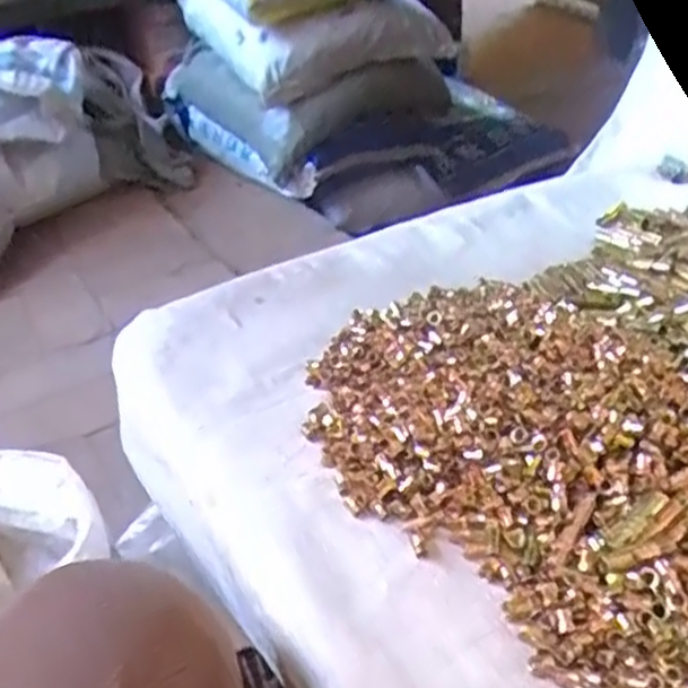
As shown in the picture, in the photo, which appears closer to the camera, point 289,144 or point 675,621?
point 675,621

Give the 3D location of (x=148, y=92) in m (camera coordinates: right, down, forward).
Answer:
(-0.477, -0.615, 1.977)

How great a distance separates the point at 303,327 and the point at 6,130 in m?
1.12

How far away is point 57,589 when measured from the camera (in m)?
0.34

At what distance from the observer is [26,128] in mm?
1529

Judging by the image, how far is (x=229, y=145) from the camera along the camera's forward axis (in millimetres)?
1844

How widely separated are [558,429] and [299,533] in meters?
0.15

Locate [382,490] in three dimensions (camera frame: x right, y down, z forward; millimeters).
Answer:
(22, 83, 457)

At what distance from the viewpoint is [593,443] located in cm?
44.0

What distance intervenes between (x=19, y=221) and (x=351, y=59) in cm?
69.1

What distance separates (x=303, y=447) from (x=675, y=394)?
0.22 metres

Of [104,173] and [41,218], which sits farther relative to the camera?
[104,173]

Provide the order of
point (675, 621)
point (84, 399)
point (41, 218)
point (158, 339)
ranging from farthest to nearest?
point (41, 218), point (84, 399), point (158, 339), point (675, 621)

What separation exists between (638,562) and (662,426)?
0.08 metres

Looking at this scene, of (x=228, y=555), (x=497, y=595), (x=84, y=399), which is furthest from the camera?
(x=84, y=399)

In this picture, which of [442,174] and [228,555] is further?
[442,174]

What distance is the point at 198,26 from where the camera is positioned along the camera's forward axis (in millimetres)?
1804

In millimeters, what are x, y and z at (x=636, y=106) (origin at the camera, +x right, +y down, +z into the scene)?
(297, -240, 826)

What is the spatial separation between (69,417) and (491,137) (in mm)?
1244

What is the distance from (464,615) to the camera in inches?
15.67

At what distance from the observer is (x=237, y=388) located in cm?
54.5

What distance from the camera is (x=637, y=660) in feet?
1.19

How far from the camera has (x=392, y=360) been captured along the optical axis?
0.54 metres
